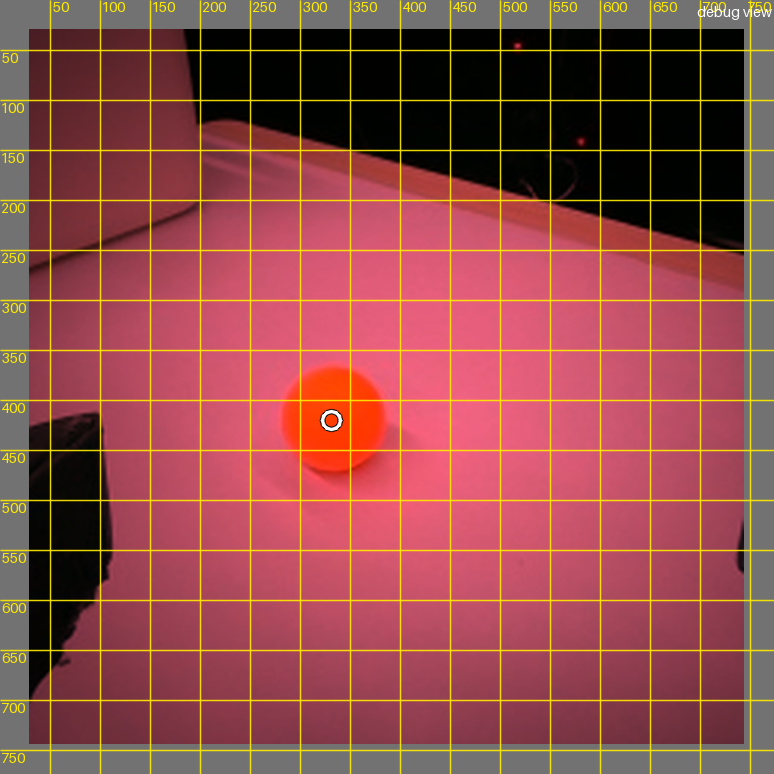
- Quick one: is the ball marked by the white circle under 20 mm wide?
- No.
